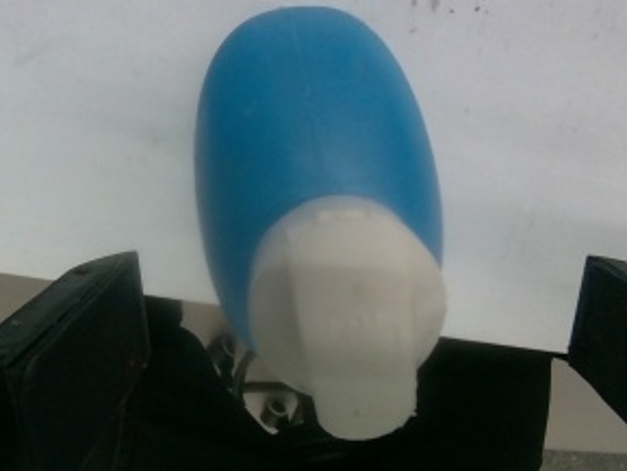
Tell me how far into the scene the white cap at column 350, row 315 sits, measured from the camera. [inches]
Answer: 2.6 inches.
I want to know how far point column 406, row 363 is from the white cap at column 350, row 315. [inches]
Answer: 0.4 inches.
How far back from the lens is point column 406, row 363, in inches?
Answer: 2.6 inches.
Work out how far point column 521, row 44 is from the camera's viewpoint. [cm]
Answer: 23.4 centimetres.
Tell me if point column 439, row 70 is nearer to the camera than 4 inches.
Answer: No.
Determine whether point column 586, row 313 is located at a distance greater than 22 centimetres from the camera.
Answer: No.
